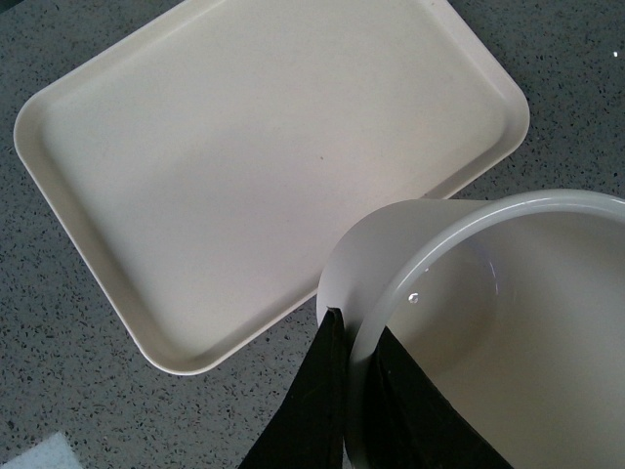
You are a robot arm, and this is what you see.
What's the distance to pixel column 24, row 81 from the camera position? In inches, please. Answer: 10.9
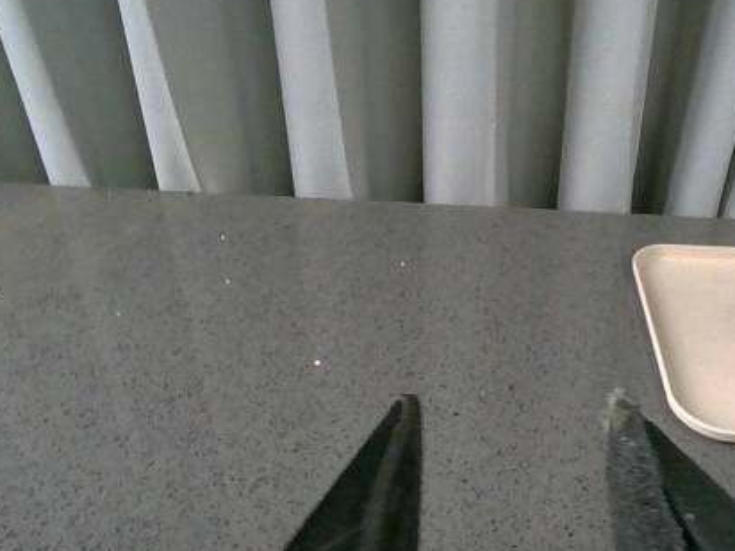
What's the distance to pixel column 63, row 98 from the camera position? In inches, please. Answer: 27.5
